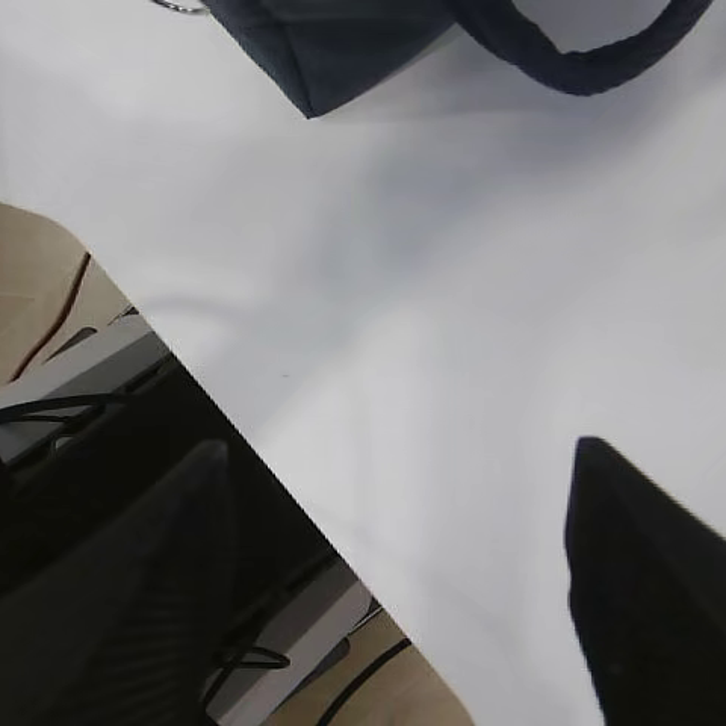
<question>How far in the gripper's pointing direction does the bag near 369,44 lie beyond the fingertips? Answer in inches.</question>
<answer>~7.7 inches</answer>
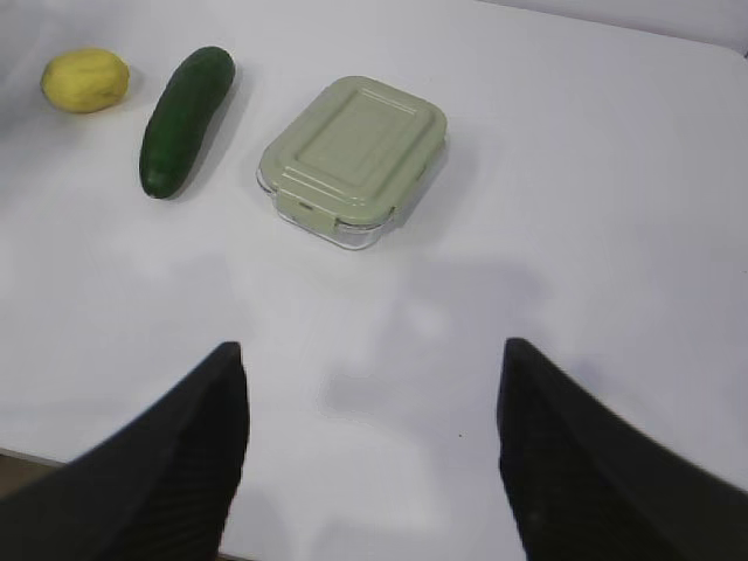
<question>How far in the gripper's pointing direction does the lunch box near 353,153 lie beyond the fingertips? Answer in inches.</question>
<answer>~11.7 inches</answer>
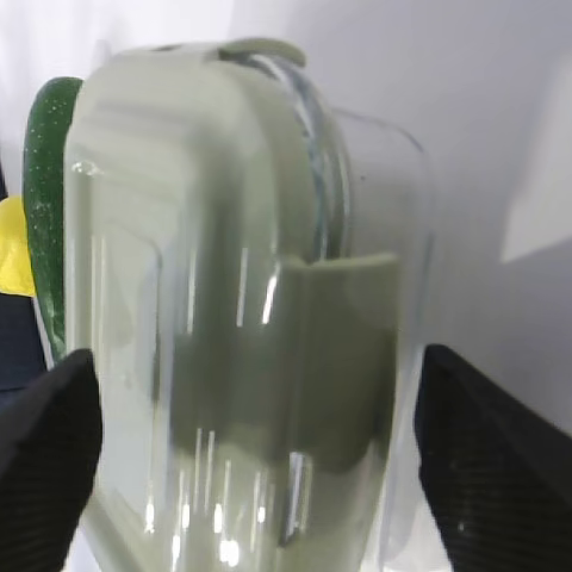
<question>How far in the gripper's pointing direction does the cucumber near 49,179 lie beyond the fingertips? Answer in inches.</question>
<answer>~6.0 inches</answer>
